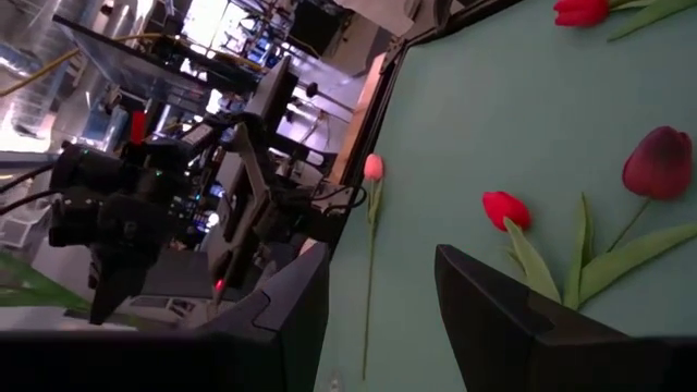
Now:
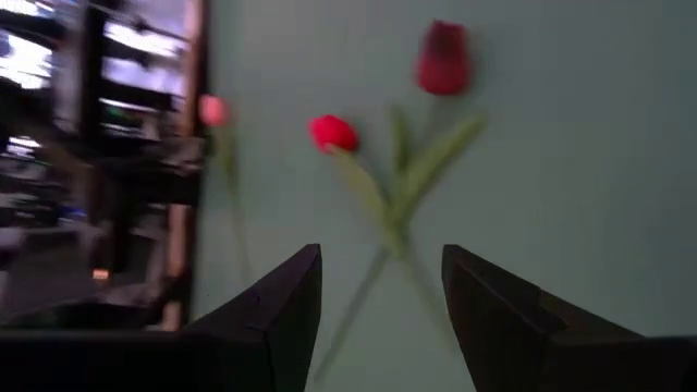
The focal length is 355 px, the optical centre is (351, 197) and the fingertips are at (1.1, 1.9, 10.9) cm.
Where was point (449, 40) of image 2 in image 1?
[676, 147]
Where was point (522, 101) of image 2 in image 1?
out of view
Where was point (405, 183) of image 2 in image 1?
[586, 277]
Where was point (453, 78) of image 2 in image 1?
[672, 183]
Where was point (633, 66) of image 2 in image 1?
out of view
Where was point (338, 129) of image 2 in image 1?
[514, 207]
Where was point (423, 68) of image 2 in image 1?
[638, 168]
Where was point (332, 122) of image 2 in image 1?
[511, 200]
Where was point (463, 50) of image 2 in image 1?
[689, 159]
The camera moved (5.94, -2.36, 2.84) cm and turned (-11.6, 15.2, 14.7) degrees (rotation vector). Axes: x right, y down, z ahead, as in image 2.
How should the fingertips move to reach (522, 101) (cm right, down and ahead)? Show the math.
In image 1: out of view, so can't triangulate
Estimated depth ≈ 21.3 cm
Right of the camera = (x - centre x) · depth / focal length = (522 - 351) · 21.3 / 355 = 10.3 cm
Down from the camera = (y - centre y) · depth / focal length = (101 - 197) · 21.3 / 355 = -5.8 cm
Offset = (right, down, depth) - fingertips = (10.3, -5.8, 21.3) - (1.1, 1.9, 10.9) = (9.2, -7.7, 10.4) cm
Between the fingers? no
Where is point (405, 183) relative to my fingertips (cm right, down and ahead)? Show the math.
In image 1: (586, 277)
Lens distortion: small
Corrected for the turn = (586, 277) rotated by (11.6, -15.2, -14.7) degrees = (470, 156)
Shift in x = 470 - 405 = 65 px
Pixels from centre = 470 - 351 = 119 px
Depth = (focal length · move right - pixels from centre · move ahead) / shift = (355 · 5.94 - 119 · 2.84) / 65 = (2108.7 - 337.96) / 65 = 1770.74 / 65 = 27.2 cm
Right of the camera = (x - centre x) · depth / focal length = (405 - 351) · 27.2 / 355 = 4.1 cm
Down from the camera = (y - centre y) · depth / focal length = (183 - 197) · 27.2 / 355 = -1.1 cm
Offset = (right, down, depth) - fingertips = (4.1, -1.1, 27.2) - (1.1, 1.9, 10.9) = (3.0, -3.0, 16.3) cm
Between the fingers? no
